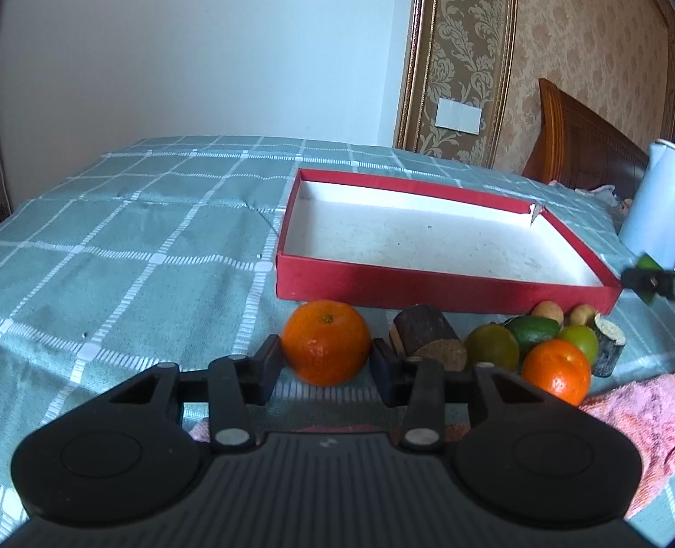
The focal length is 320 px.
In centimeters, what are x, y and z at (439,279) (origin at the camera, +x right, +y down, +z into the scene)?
(6.3, 0.4, 19.4)

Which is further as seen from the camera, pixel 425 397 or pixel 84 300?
pixel 84 300

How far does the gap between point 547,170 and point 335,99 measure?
0.820 meters

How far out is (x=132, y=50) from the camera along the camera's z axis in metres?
0.565

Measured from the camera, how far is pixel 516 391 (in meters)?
0.080

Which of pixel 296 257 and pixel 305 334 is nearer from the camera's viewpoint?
pixel 305 334

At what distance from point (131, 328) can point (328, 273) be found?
12.6 centimetres

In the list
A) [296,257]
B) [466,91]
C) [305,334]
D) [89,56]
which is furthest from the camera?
[466,91]

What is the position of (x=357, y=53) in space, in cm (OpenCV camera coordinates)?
(6.2, -62.1, 76.0)

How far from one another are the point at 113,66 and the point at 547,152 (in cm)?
144.7

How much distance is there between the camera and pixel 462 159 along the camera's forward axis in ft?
3.117

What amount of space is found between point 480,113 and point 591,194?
27.70 inches

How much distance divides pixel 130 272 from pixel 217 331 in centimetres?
9.8

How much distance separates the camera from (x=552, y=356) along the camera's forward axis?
0.140 metres

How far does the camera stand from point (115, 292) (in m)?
0.186

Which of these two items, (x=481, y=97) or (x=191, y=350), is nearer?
(x=191, y=350)

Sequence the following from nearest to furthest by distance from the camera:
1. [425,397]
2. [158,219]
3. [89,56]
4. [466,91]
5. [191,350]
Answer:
[425,397] < [191,350] < [158,219] < [89,56] < [466,91]

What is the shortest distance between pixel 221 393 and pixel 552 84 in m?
1.428

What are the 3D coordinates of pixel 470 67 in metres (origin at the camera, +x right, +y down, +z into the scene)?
(0.412, -0.622, 0.776)

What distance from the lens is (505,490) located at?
4.1cm

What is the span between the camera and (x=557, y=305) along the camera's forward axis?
7.82 inches

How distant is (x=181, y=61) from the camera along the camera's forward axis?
0.636m

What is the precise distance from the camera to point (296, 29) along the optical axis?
2.220 ft
